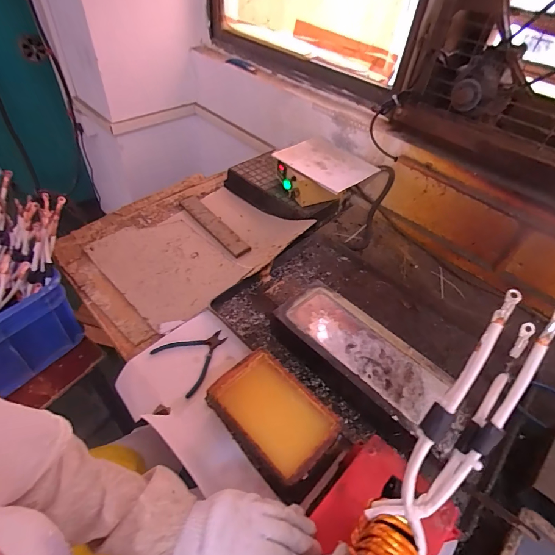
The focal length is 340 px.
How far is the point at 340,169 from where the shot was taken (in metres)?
0.975

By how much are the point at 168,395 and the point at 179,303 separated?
23.2 centimetres

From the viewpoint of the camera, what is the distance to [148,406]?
63.5 cm

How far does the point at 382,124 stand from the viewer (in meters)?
0.955

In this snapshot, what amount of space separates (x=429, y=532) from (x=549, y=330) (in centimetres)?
30.0

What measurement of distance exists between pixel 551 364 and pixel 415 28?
83.9cm

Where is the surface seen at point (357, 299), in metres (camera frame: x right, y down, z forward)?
(0.191, 0.052, 0.825)

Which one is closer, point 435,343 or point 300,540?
point 300,540

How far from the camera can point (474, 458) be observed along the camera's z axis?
30.9 cm

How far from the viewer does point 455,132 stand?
33.36 inches

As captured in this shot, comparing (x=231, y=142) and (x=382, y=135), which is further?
(x=231, y=142)

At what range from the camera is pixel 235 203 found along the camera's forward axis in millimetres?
1088

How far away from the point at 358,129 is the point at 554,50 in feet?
1.617

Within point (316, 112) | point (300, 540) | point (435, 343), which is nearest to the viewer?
point (300, 540)

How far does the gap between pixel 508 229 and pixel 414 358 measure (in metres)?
0.461

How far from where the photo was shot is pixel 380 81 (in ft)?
3.284

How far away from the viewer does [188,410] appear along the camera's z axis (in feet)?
2.001

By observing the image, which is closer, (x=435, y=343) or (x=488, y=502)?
(x=488, y=502)

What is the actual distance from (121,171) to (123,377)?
1246 millimetres

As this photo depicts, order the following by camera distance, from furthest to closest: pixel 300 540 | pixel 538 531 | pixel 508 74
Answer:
pixel 508 74, pixel 538 531, pixel 300 540

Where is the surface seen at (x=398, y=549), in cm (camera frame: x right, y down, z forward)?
(10.7, 24.1, 30.5)

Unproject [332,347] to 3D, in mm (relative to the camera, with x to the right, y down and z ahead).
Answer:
(100, 128, 629)

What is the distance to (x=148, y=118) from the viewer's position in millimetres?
1448
